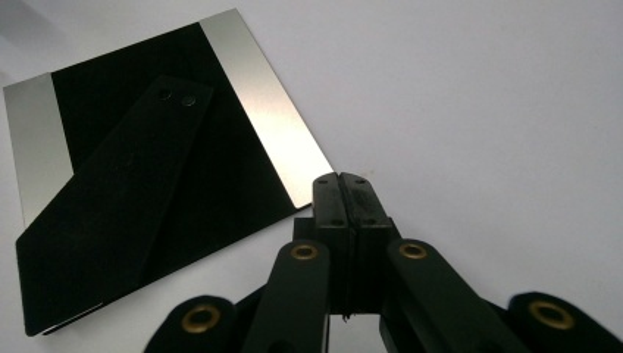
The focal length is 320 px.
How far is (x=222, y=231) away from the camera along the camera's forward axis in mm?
165

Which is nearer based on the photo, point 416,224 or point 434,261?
point 434,261

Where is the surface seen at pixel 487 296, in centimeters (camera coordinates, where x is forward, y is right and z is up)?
(15.7, 8.7, -5.9)

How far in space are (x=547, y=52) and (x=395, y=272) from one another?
0.790 feet

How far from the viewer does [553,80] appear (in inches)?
8.36

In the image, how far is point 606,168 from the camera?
0.610 feet

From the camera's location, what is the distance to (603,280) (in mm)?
160

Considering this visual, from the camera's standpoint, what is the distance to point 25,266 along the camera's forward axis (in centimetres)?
14.7

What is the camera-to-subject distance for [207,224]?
16.7 cm

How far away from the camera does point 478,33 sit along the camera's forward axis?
0.752 feet

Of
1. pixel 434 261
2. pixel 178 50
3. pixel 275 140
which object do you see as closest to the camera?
pixel 434 261

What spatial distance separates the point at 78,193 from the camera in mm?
162

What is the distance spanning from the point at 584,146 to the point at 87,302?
0.280 metres

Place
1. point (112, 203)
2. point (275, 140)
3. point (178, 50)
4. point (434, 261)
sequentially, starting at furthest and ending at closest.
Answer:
1. point (178, 50)
2. point (275, 140)
3. point (112, 203)
4. point (434, 261)

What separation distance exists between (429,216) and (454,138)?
5.4 cm

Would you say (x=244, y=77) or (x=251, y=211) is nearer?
(x=251, y=211)

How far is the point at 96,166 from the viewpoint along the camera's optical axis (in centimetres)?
16.9

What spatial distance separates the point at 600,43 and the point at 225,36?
0.266 meters

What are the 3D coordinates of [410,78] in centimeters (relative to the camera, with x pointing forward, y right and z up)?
(21.2, 6.6, 6.5)

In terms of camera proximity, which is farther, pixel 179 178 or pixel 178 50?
pixel 178 50

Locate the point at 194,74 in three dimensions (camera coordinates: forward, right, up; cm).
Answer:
(20.8, -7.6, 6.7)

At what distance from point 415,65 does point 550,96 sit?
0.089 m

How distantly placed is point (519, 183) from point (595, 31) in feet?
0.485
